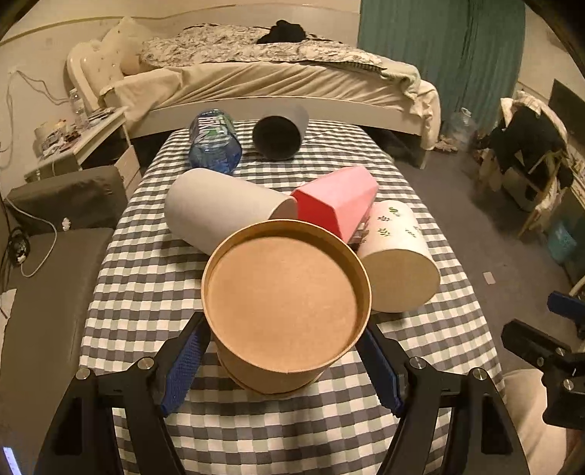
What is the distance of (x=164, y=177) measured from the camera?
11.26 inches

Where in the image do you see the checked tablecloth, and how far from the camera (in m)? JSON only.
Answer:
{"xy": [252, 433], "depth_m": 0.113}

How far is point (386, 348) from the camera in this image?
8.0cm

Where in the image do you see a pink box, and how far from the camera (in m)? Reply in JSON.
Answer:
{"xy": [336, 203], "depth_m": 0.178}

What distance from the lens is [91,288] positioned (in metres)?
0.393

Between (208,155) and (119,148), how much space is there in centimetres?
109.6

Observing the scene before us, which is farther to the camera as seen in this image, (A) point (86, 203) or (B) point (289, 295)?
(A) point (86, 203)

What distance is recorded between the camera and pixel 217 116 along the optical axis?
0.286 meters

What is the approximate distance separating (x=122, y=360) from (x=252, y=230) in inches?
5.94

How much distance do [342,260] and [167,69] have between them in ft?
4.408

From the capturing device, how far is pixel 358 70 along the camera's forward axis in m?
0.952

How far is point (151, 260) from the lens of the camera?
0.197 metres

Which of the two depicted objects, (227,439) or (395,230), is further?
(395,230)

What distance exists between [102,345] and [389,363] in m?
0.209

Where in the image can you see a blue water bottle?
(214, 142)

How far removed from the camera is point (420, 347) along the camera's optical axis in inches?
6.28

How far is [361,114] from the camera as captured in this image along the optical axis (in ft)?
3.687

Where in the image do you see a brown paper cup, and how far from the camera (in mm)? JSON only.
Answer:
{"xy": [286, 303], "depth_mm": 98}

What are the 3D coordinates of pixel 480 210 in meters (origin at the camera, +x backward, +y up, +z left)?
(-1.225, 0.212, -1.284)

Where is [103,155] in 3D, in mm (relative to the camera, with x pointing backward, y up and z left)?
(-865, 444, 950)

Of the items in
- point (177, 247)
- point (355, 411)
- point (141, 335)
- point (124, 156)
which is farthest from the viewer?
point (124, 156)

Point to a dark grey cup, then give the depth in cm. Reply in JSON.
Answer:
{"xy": [279, 132], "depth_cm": 30.5}

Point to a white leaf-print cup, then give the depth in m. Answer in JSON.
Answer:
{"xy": [398, 253], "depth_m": 0.143}
